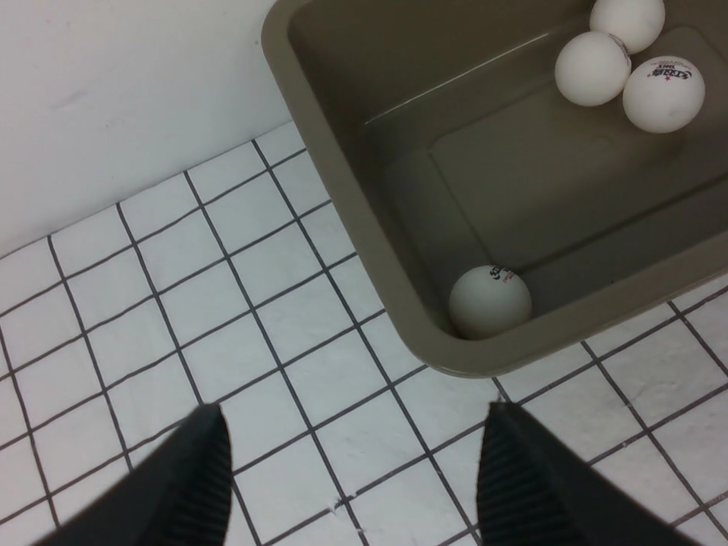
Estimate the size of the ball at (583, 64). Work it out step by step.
Actual size ≈ 4.0 cm
Edge pixels: (559, 53), (624, 84)
Size in the image = √((624 - 559)² + (84 - 53)²) = 72 px
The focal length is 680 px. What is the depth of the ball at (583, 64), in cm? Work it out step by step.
Depth = focal length · actual size / size in the image = 680 · 4.0 / 72 = 37.8 cm
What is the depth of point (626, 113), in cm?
38.4
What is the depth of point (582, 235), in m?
0.37
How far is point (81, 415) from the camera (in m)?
0.39
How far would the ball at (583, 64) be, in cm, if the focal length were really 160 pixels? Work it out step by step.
Depth = focal length · actual size / size in the image = 160 · 4.0 / 72 = 8.9 cm
